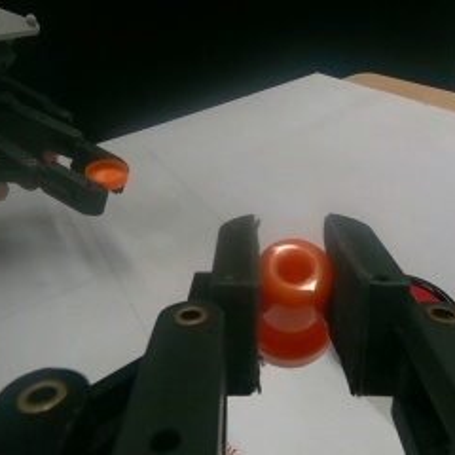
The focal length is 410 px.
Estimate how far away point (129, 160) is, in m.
0.447
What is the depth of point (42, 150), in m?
0.288
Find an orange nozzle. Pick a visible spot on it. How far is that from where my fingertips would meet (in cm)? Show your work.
Where the fingertips would meet: at (287, 251), depth ≈ 11.2 cm
Orange nozzle: at (107, 171), depth ≈ 26.9 cm
Forward = object depth − fingertip depth = 26.9 − 11.2 = 15.7 cm
Right of the fingertips ≈ -10.5 cm
Down from the fingertips ≈ -4.3 cm
Straight-line distance = √(forward² + right² + down²) = √(15.7² + (-10.5)² + (-4.3)²) = 19.4 cm
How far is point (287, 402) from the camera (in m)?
0.201
